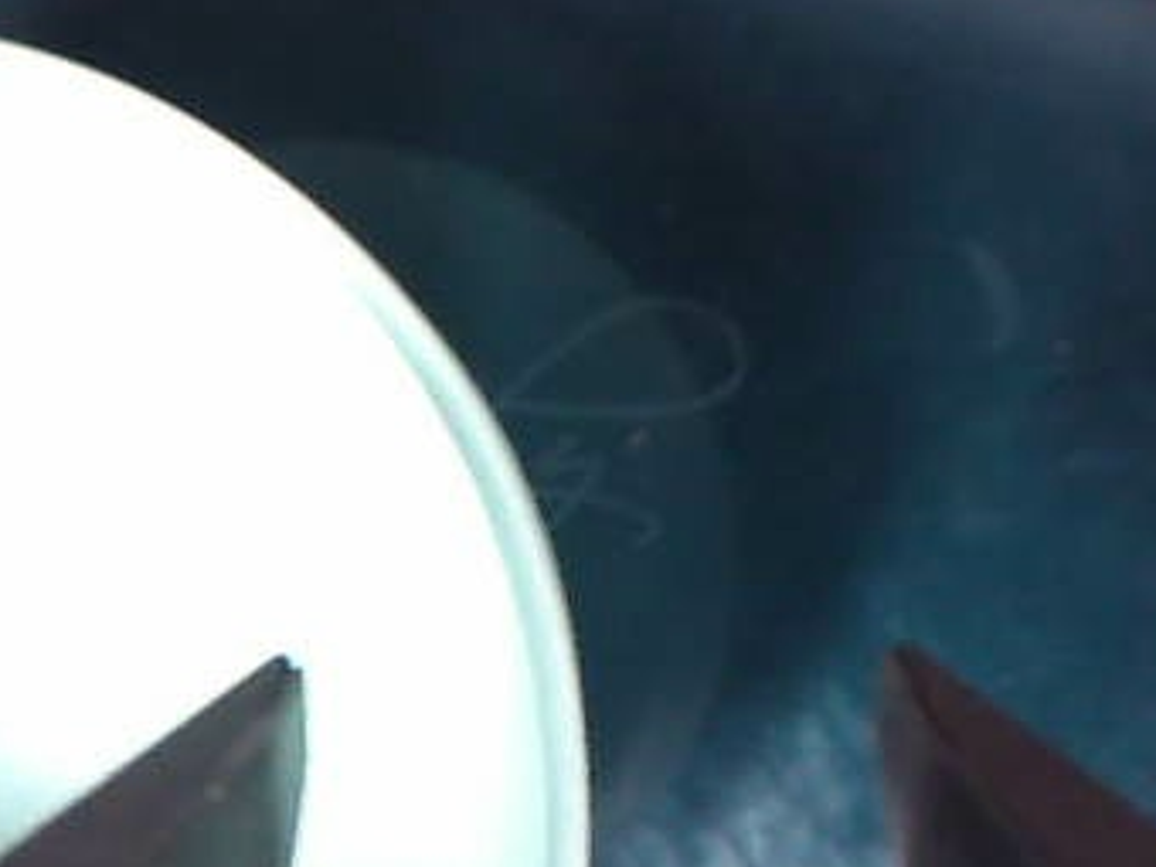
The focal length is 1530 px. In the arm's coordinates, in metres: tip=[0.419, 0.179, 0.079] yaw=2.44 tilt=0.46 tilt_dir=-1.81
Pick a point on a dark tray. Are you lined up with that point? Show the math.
Dark tray: at (1045, 263)
Spot straight below the gripper: (597, 703)
Gap right in the image ≈ 0.038 m
Gap up in the image ≈ 0.039 m
Image right, in the arm's axes = (cos(yaw), sin(yaw)) = (cos(2.44), sin(2.44)) = (-0.764, 0.645)
Image up, in the arm's axes = (-sin(yaw), cos(yaw)) = (-0.645, -0.764)
Move = gap right × image right + gap up × image up = 0.038 × (-0.764, 0.645) + 0.039 × (-0.645, -0.764) = (-0.054, -0.005) m
Goal = tip + move = (0.419, 0.179) + (-0.054, -0.005) = (0.365, 0.174) m
Length of the move = √((-0.054)² + (-0.005)²) = 0.054 m
Lined up (within 0.02 m)? 0.054 ≥ 0.02, so no
